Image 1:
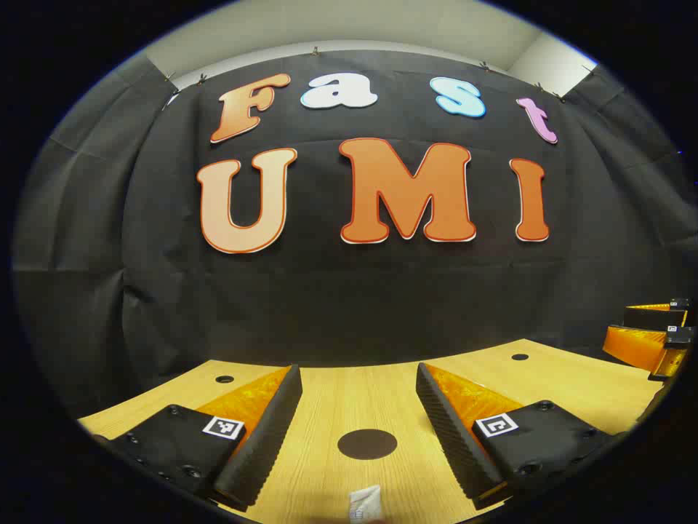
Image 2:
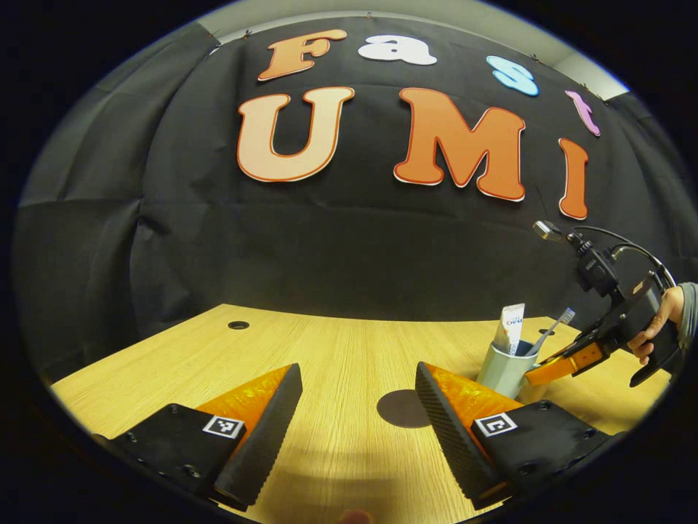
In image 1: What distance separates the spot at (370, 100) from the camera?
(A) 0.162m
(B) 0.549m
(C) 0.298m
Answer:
(B)
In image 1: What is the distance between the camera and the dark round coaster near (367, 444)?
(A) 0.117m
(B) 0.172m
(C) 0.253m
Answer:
(C)
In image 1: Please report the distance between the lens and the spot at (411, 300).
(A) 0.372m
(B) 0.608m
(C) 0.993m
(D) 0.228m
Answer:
(B)
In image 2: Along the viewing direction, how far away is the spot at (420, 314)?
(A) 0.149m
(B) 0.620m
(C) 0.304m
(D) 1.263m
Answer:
(B)
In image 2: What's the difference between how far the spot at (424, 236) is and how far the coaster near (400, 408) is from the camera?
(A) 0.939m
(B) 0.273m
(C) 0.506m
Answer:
(B)
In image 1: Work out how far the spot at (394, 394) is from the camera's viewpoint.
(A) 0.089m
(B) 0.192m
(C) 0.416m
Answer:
(C)
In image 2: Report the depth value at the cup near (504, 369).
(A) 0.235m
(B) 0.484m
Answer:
(A)
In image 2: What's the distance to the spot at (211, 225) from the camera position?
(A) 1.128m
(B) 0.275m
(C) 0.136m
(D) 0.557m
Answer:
(D)
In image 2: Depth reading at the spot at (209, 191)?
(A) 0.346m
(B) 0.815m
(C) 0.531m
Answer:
(C)
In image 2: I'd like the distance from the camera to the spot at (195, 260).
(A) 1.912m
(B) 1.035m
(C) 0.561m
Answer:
(C)
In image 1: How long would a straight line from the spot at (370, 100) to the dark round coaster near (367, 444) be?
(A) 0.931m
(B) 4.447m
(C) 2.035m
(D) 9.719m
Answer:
(A)
